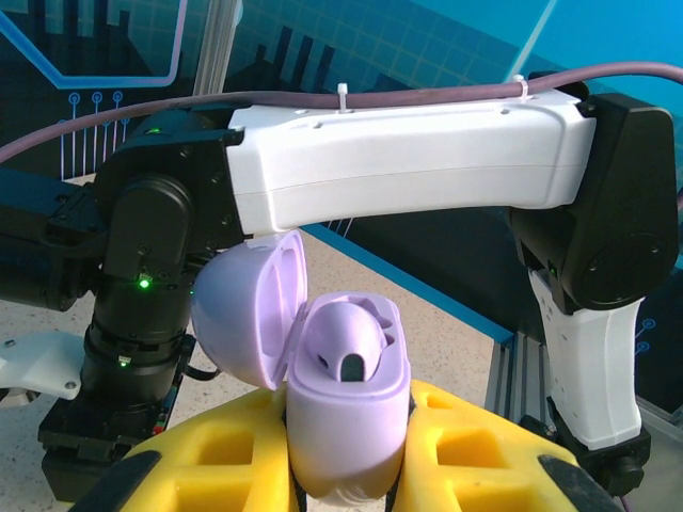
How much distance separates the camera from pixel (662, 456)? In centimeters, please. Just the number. 60.8
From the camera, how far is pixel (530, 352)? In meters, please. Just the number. 0.706
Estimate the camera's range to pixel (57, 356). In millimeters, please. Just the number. 266
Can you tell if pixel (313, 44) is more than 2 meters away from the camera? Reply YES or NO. NO
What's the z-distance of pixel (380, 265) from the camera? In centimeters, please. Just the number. 78.3
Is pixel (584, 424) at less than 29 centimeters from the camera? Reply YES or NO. NO
